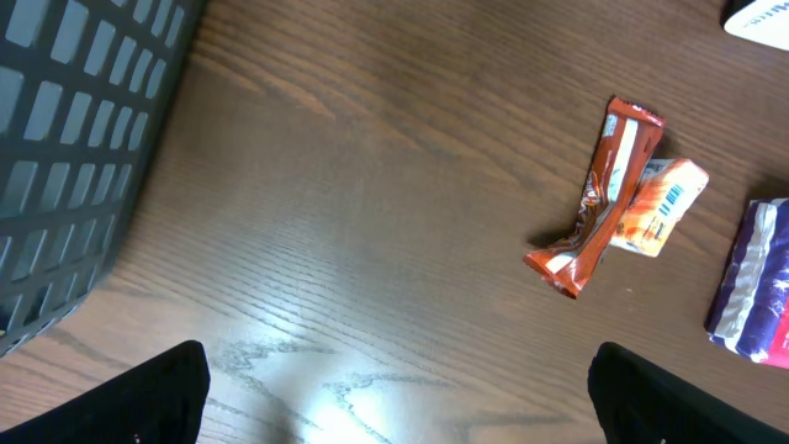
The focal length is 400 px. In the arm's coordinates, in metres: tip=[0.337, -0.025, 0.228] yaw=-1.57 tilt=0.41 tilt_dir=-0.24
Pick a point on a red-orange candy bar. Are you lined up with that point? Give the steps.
Red-orange candy bar: at (565, 263)
Where the gripper would land: (366, 246)
Offset right in the image ≈ 0.154 m
Offset up in the image ≈ -0.009 m
Image right, in the arm's axes = (cos(yaw), sin(yaw)) = (cos(-1.57), sin(-1.57)) = (0.001, -1.000)
Image up, in the arm's axes = (-sin(yaw), cos(yaw)) = (1.000, 0.001)
Move = offset right · image right + offset up · image up = 0.154 · (0.001, -1.000) + (-0.009) · (1.000, 0.001) = (-0.009, -0.154) m
New position = tip + move = (0.337, -0.025) + (-0.009, -0.154) = (0.328, -0.179) m
Distance to move = √((-0.009)² + (-0.154)²) = 0.154 m
Lined up (within 0.02 m)? 0.154 ≥ 0.02, so no
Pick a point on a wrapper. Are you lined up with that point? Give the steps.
Wrapper: at (748, 321)
Where the gripper would land: (366, 246)
Offset right in the image ≈ 0.324 m
Offset up in the image ≈ -0.062 m
Image right, in the arm's axes = (cos(yaw), sin(yaw)) = (cos(-1.57), sin(-1.57)) = (0.001, -1.000)
Image up, in the arm's axes = (-sin(yaw), cos(yaw)) = (1.000, 0.001)
Move = offset right · image right + offset up · image up = 0.324 · (0.001, -1.000) + (-0.062) · (1.000, 0.001) = (-0.062, -0.324) m
New position = tip + move = (0.337, -0.025) + (-0.062, -0.324) = (0.275, -0.349) m
Distance to move = √((-0.062)² + (-0.324)²) = 0.330 m
Lined up (within 0.02 m)? 0.330 ≥ 0.02, so no
